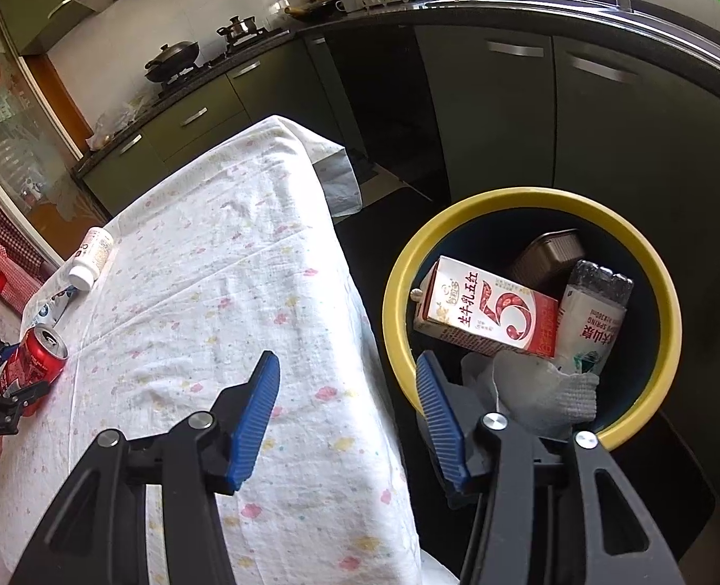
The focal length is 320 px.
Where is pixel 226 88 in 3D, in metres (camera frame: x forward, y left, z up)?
(1.170, 0.606, 0.929)

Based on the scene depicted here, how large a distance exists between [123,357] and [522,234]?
377 millimetres

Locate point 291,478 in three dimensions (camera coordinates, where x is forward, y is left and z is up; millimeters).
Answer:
(134, 32, -89)

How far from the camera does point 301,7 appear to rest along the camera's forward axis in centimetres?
111.9

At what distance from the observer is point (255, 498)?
0.430 ft

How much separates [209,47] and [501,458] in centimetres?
209.9

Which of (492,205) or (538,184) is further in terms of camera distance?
(538,184)

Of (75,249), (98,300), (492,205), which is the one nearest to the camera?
(492,205)

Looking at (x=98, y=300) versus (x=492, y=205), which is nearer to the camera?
(x=492, y=205)

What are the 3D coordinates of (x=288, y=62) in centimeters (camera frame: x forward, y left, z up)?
(120.6, 32.4, 107.1)

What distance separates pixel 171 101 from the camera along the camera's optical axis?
42.94 inches

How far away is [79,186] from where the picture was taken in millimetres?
1051

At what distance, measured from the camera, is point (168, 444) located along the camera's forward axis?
0.206ft

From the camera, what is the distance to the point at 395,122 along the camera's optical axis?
3.337 ft

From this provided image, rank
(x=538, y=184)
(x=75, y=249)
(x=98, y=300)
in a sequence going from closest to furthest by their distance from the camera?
1. (x=98, y=300)
2. (x=538, y=184)
3. (x=75, y=249)

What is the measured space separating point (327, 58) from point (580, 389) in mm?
1417

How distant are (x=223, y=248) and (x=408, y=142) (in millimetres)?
958

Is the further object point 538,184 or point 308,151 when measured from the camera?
point 538,184

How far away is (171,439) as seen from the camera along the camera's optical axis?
65mm

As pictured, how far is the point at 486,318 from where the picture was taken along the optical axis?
8.62 inches

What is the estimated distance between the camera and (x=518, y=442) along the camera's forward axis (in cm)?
6.9

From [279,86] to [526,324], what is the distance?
1.527 meters

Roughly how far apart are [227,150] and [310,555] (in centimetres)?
42.8
